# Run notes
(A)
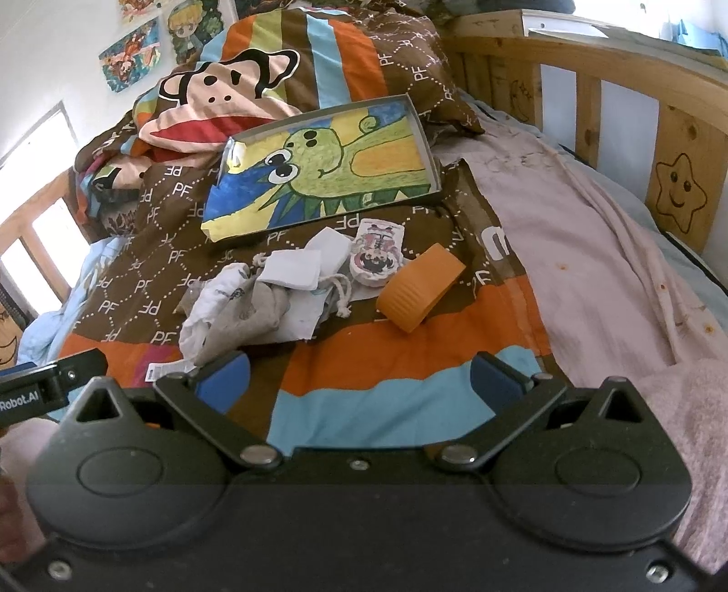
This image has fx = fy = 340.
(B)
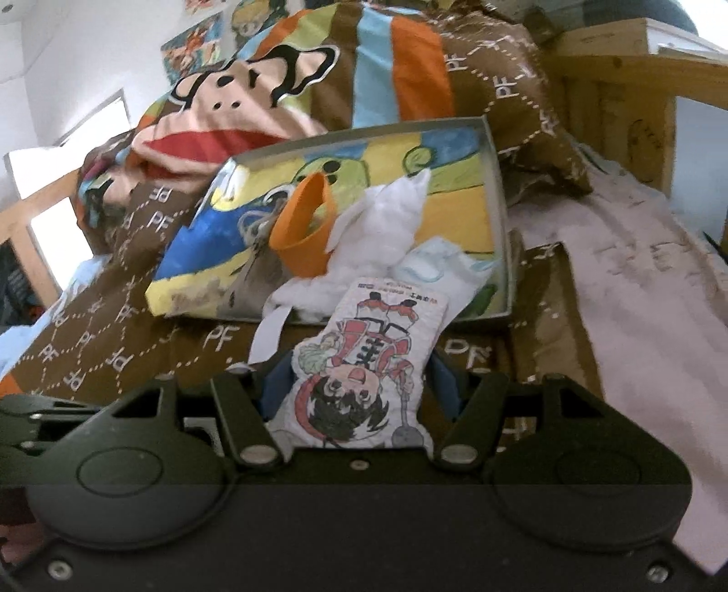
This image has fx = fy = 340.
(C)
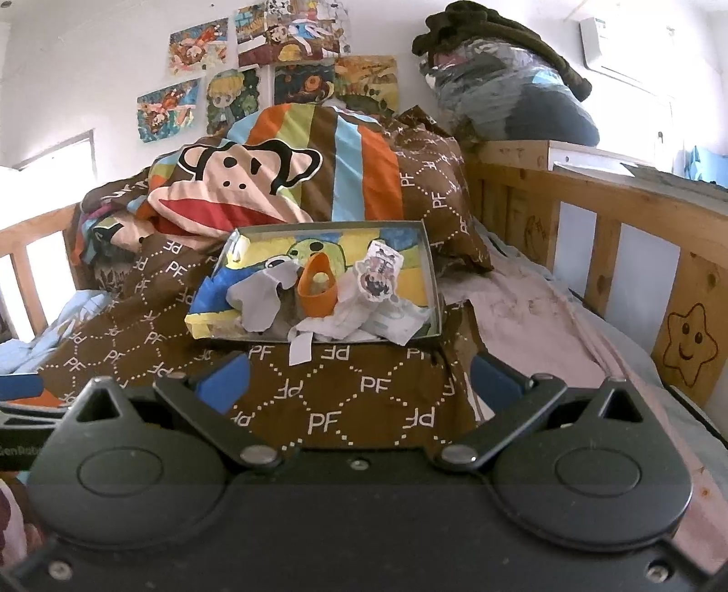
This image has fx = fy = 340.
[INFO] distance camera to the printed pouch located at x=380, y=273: 488 millimetres.
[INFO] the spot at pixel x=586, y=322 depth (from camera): 398 millimetres.
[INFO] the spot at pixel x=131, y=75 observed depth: 1275 millimetres.
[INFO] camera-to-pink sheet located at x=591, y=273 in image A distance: 309 millimetres.
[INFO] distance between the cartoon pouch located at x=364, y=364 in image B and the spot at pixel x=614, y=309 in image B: 152 millimetres.
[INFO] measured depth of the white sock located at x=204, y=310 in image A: 329 millimetres.
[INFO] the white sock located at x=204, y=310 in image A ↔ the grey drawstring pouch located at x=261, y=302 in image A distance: 66 millimetres.
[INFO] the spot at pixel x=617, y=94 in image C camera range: 1252 millimetres.
